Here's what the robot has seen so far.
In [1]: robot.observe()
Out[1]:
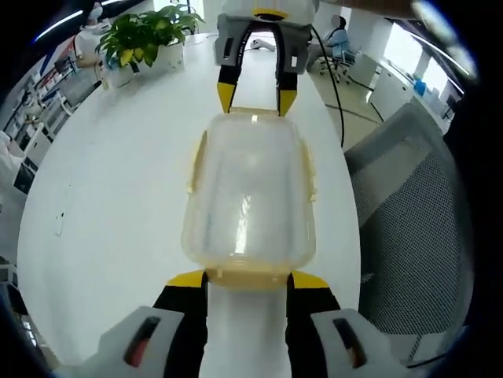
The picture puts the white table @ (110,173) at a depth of 24.4 cm.
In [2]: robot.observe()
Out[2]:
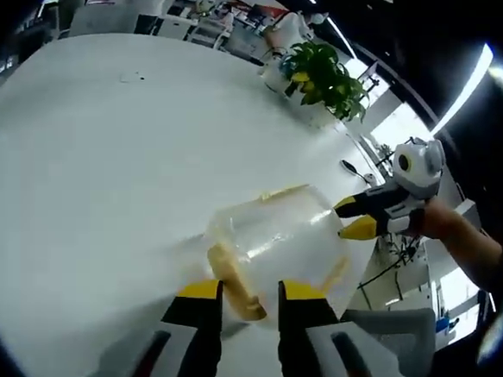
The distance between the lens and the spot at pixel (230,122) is 37.5 cm.
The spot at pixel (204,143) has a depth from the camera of 29.0 cm.
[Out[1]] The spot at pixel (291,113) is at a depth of 31.7 cm.
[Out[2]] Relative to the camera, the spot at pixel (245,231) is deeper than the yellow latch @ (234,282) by 2.2 cm.
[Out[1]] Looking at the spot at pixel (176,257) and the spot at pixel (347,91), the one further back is the spot at pixel (347,91).
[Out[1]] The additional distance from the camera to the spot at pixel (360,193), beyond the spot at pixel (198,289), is 19.5 cm.
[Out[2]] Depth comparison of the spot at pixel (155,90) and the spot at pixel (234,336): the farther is the spot at pixel (155,90).
